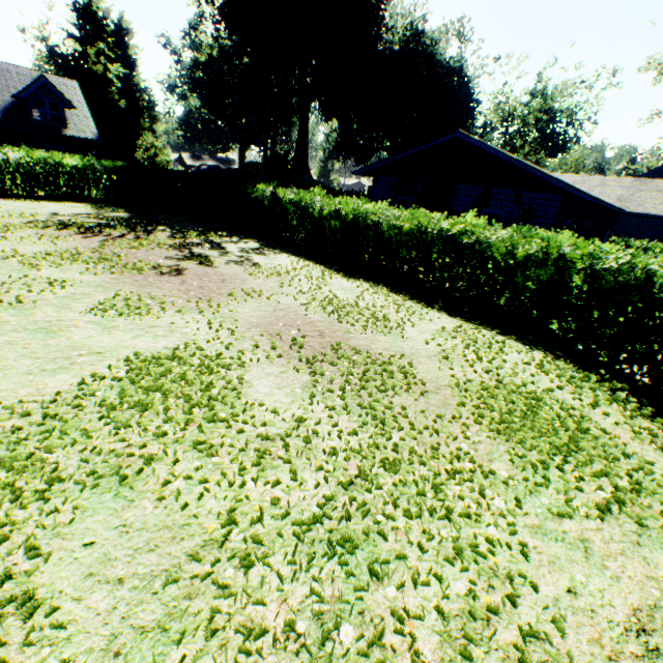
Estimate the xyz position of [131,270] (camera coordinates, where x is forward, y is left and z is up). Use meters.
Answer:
(8.86, 5.36, 1.62)

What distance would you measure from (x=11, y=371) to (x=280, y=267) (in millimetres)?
7616

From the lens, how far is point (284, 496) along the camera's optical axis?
10.5 feet

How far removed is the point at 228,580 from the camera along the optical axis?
101 inches

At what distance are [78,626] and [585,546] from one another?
4272 millimetres

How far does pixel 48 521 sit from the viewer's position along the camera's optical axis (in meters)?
2.85

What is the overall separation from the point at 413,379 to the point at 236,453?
3.10 meters

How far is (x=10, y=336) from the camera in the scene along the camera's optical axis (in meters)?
5.41

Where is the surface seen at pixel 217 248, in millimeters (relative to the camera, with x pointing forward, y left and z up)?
(12680, 4378, 3190)

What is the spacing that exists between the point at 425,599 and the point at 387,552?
409mm

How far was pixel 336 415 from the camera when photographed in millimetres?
4395

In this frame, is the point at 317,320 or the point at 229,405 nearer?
the point at 229,405

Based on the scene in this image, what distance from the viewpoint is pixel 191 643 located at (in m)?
2.22

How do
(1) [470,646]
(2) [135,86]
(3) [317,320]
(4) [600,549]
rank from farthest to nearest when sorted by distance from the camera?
(2) [135,86]
(3) [317,320]
(4) [600,549]
(1) [470,646]

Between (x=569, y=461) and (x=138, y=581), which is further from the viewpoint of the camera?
(x=569, y=461)

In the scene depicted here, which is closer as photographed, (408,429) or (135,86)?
(408,429)

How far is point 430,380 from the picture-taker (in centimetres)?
558

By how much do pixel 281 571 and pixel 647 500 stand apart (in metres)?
4.42

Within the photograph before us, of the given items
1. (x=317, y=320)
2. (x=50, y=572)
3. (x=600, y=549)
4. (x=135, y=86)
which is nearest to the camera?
(x=50, y=572)

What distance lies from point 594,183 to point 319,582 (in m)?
30.2

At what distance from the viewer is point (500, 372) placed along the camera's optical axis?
625 centimetres

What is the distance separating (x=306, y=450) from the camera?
3715mm

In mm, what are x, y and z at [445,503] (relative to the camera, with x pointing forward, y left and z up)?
(3266, -1128, -1699)
